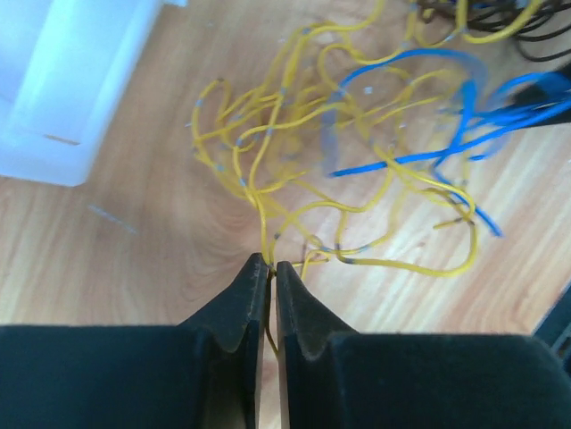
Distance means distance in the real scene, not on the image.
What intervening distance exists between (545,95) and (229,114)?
114mm

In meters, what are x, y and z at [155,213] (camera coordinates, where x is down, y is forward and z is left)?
(-0.001, 0.168, 0.057)

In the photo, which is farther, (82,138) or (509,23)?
(509,23)

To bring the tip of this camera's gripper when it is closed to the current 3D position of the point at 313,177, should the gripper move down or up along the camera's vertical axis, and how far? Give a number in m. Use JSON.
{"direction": "up", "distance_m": 0.036}

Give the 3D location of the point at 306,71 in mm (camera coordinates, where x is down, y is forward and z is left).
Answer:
(-59, 160, -8)

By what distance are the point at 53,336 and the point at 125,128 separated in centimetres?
14.1

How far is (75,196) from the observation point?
0.162 metres

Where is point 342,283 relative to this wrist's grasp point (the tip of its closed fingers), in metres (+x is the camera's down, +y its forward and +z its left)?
(0.013, 0.035, -0.032)

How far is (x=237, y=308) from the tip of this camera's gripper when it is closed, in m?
0.057

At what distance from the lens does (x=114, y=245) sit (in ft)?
0.555

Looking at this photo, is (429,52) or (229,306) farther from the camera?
(429,52)

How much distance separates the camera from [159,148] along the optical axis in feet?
0.529

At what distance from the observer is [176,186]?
166 mm

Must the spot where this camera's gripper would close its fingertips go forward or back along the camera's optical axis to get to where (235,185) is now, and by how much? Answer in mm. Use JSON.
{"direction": "forward", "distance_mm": 19}

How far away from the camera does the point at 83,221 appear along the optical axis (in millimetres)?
165

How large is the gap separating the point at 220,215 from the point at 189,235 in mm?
17

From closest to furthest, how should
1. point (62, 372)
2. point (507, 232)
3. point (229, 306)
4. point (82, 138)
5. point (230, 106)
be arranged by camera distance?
1. point (62, 372)
2. point (229, 306)
3. point (82, 138)
4. point (230, 106)
5. point (507, 232)

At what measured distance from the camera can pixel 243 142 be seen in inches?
6.46

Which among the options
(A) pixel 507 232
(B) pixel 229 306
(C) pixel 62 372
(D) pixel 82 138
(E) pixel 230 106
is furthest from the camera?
(A) pixel 507 232

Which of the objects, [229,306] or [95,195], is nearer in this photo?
[229,306]

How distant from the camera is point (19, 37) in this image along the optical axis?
0.143 metres

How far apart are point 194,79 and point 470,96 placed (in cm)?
11.8

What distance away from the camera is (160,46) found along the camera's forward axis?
0.499ft

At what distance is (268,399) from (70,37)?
0.179 m

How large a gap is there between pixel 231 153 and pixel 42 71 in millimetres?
75

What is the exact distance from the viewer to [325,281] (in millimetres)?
183

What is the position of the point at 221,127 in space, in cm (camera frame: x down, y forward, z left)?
(-3.7, 16.2, 2.7)
